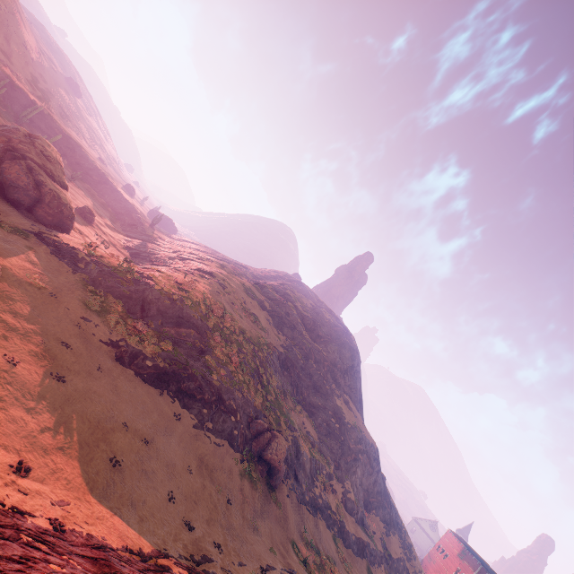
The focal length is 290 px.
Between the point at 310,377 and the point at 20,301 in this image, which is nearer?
the point at 20,301

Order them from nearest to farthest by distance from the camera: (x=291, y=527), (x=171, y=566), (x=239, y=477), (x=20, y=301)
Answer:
(x=171, y=566) → (x=20, y=301) → (x=239, y=477) → (x=291, y=527)

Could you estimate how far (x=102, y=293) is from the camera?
22297 mm

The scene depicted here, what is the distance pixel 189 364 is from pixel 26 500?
1562 centimetres

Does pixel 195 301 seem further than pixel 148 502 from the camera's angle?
Yes

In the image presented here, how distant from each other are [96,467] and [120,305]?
13.4 m

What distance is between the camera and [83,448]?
1234 centimetres

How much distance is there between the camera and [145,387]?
20094 millimetres

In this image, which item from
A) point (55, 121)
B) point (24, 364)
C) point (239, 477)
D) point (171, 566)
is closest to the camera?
point (171, 566)

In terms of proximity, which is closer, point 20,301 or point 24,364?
point 24,364

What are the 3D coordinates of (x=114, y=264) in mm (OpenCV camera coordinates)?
(-15218, -2016, 25297)

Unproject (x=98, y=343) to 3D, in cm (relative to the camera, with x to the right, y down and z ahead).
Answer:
(-1234, 372, 1877)

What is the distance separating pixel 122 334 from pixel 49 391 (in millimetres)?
8020

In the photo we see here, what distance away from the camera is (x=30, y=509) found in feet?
27.6

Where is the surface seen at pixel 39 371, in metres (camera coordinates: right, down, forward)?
(-11.50, 3.93, 13.30)

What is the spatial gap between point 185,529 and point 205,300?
20.8 metres

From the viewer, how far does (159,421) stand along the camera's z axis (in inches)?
741

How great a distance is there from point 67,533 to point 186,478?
30.5 feet

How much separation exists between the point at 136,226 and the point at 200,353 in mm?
45465

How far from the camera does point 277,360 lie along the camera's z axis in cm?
4212

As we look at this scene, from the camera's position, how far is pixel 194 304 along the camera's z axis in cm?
2919

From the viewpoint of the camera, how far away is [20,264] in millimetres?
17719

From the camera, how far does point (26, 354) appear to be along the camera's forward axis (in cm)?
1338
